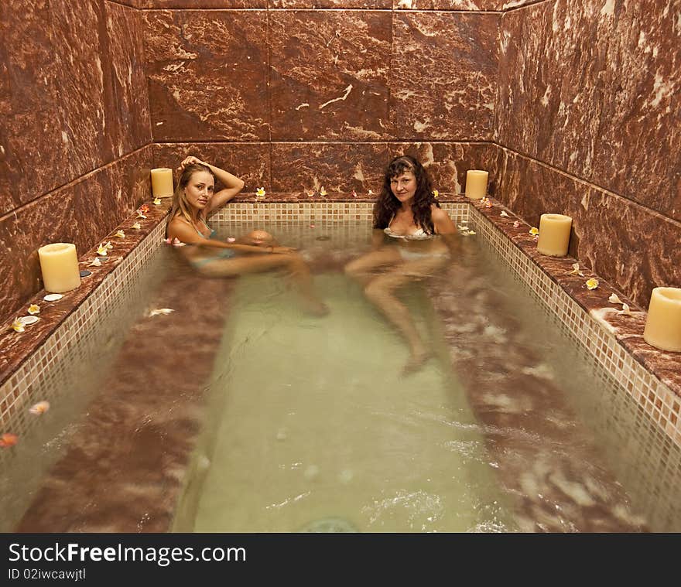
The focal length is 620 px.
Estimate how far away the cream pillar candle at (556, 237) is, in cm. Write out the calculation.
Edges: (555, 213), (555, 256)
Actual span ≈ 20.9 cm
Apparent span = 256 - 213 = 43 px
Distance from the camera = focal length × actual span / apparent span = 620 × 20.9 / 43 = 301.3 cm
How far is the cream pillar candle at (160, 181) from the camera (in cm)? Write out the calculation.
Edges: (161, 167), (161, 198)
Actual span ≈ 21.7 cm
Apparent span = 198 - 167 = 31 px
Distance from the camera = focal length × actual span / apparent span = 620 × 21.7 / 31 = 434.0 cm
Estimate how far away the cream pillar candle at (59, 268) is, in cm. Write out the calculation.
Edges: (55, 243), (64, 293)
Actual span ≈ 20.2 cm
Apparent span = √((64 - 55)² + (293 - 243)²) = 51 px
Distance from the camera = focal length × actual span / apparent span = 620 × 20.2 / 51 = 245.6 cm
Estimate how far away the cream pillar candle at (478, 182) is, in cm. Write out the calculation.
Edges: (476, 169), (476, 199)
Actual span ≈ 21.7 cm
Apparent span = 199 - 169 = 30 px
Distance from the camera = focal length × actual span / apparent span = 620 × 21.7 / 30 = 448.5 cm
